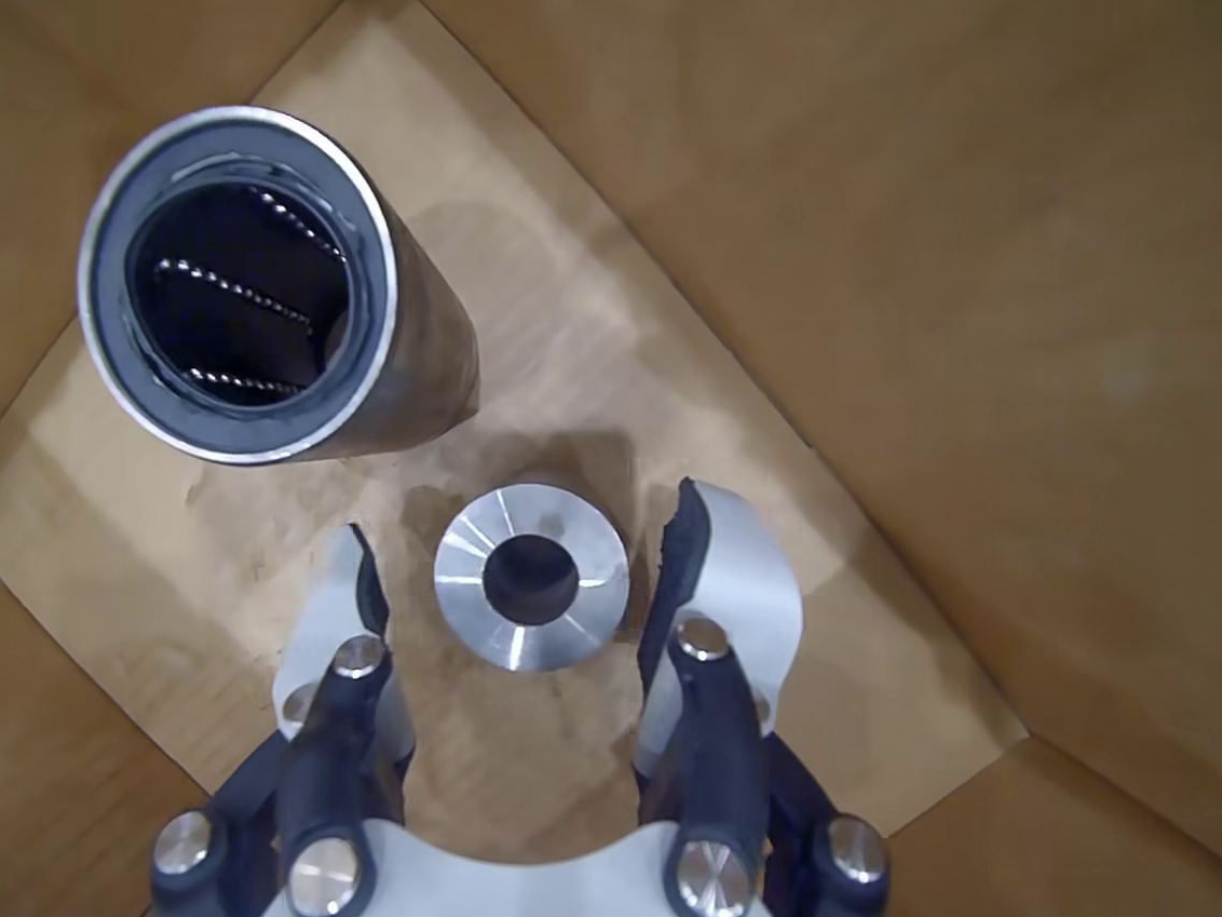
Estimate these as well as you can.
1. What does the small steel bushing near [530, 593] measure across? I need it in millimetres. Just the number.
37
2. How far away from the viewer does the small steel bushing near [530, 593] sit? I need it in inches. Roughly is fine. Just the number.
4
